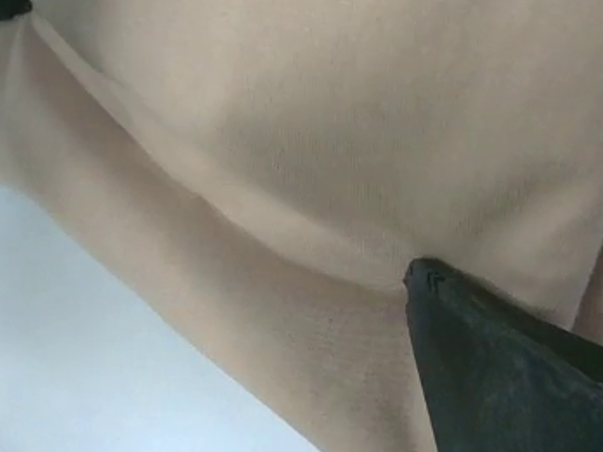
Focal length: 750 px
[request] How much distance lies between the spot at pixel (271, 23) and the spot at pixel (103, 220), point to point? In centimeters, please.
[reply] 8.3 centimeters
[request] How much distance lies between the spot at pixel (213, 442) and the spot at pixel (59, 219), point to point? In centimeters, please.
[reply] 8.5 centimeters
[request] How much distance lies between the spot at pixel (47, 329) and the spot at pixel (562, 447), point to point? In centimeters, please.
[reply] 25.4 centimeters
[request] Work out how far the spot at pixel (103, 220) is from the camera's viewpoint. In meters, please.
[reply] 0.210 meters
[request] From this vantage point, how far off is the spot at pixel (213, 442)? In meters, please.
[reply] 0.237 meters
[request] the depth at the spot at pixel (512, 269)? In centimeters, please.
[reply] 13.5 centimeters
